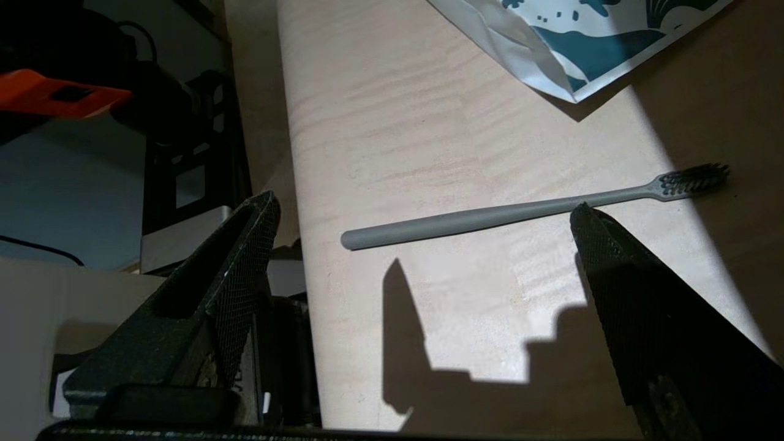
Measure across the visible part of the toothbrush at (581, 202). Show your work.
Real size ≈ 17.7 cm
Edges: (344, 246), (728, 175)
Size in pixels = √((728 − 344)² + (246 − 175)²) = 391 px
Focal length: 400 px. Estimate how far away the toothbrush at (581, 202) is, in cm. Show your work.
Depth = focal length × real size / size in pixels = 400 × 17.7 / 391 = 18.1 cm
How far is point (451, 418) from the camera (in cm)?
18.1
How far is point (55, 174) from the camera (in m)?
0.817
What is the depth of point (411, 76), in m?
0.248
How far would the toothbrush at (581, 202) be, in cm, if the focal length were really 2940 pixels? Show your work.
Depth = focal length × real size / size in pixels = 2940 × 17.7 / 391 = 133.1 cm
